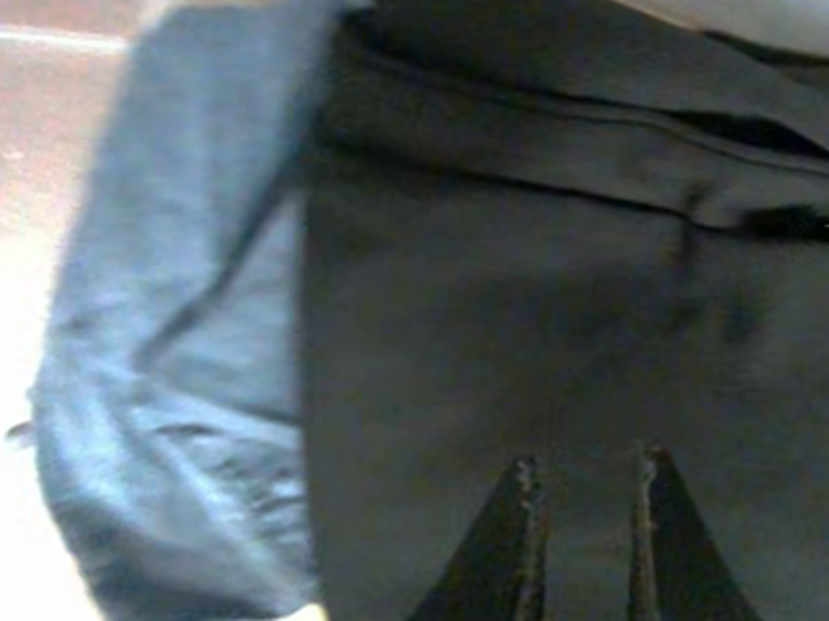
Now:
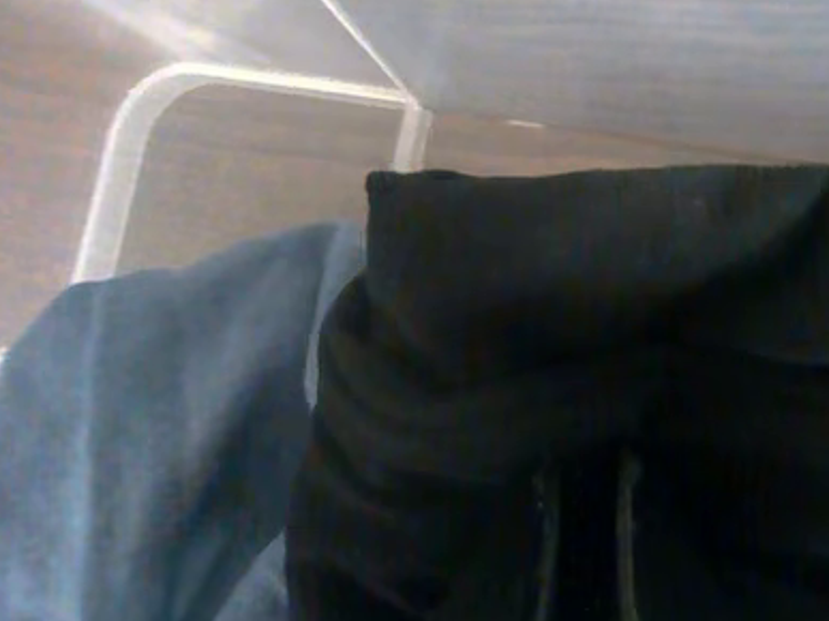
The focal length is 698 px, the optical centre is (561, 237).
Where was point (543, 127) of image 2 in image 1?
out of view
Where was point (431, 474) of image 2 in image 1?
[420, 143]
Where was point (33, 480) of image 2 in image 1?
[177, 119]
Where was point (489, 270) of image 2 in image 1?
[464, 45]
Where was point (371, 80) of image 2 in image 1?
out of view
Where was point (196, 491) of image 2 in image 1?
[274, 141]
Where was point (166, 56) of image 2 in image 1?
out of view
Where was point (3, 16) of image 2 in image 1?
out of view
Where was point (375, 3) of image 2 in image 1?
out of view
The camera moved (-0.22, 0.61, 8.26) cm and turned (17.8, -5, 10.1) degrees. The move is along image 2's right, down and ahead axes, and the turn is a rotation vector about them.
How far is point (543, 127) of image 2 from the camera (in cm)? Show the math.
In image 1: out of view, so can't triangulate
Depth ≈ 14.9 cm
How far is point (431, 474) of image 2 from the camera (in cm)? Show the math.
In image 1: (420, 143)
Lens distortion: small
Without the rotation = (420, 143) rotated by (-17.8, 5, -10.1) degrees = (486, 381)
Parallax in y = 381 - 474 = -93 px
Pixels from centre = 381 - 237 = 144 px
Depth = (focal length · move down - pixels from centre · move ahead) / parallax = (698 · 0.61 - 144 · 8.26) / (-93) = (425.78 - 1189.44) / (-93) = -763.66 / (-93) = 8.2 cm
